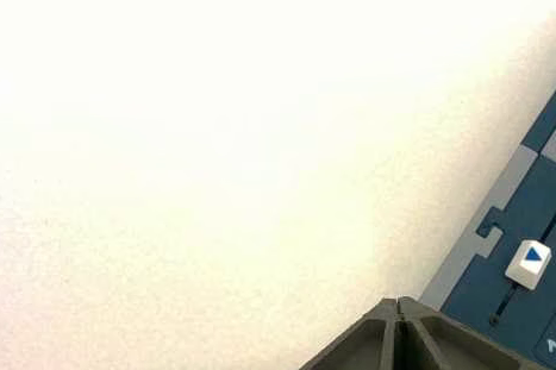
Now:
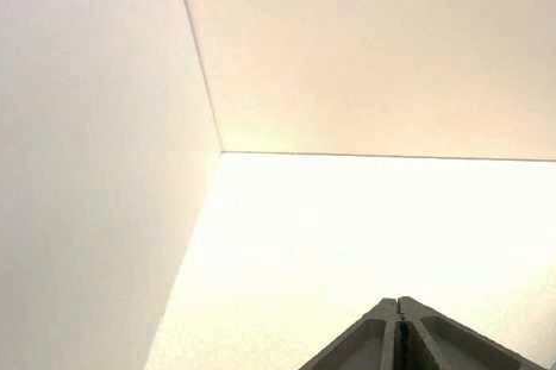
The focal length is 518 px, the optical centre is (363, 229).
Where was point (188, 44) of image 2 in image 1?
out of view
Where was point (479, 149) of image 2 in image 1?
out of view
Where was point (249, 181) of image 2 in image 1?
[9, 31]
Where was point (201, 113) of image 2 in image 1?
out of view
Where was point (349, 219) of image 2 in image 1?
[163, 66]
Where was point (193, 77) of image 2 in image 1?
out of view
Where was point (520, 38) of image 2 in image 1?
out of view
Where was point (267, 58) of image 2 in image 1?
out of view
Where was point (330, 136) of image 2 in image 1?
out of view
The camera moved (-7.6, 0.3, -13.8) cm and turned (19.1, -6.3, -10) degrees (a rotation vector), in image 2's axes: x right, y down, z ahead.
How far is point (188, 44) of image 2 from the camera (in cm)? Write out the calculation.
Match in image 1: out of view, so can't triangulate
Estimated depth: about 51.2 cm
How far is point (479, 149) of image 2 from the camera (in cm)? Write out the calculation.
Match in image 1: out of view, so can't triangulate
Estimated depth: about 59.7 cm
